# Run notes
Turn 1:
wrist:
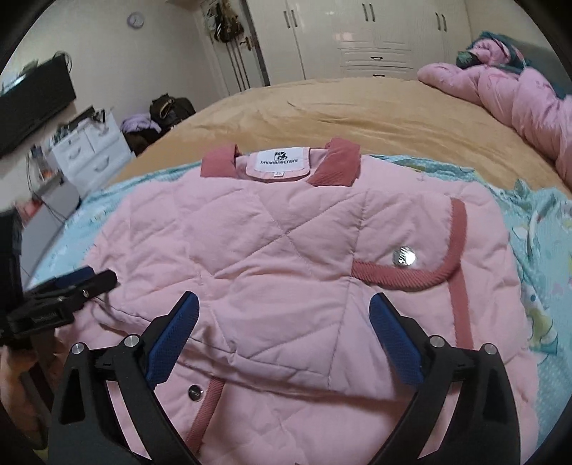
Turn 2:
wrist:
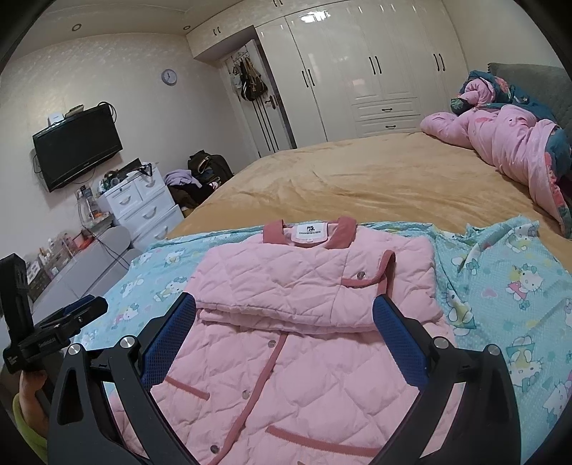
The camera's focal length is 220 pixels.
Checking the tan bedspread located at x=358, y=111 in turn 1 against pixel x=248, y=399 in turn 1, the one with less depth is pixel x=248, y=399 in turn 1.
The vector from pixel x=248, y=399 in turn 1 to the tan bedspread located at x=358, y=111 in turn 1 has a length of 25.5 inches.
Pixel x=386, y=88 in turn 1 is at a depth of 30.1 inches.
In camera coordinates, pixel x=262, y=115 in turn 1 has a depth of 24.9 inches.
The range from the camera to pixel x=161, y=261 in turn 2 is 27.4 inches.
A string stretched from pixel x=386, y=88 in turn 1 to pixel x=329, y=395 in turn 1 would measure 43.7 inches.
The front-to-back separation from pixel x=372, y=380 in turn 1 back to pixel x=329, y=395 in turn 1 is 1.0 inches.
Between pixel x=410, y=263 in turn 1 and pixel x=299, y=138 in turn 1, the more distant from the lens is pixel x=299, y=138 in turn 1.
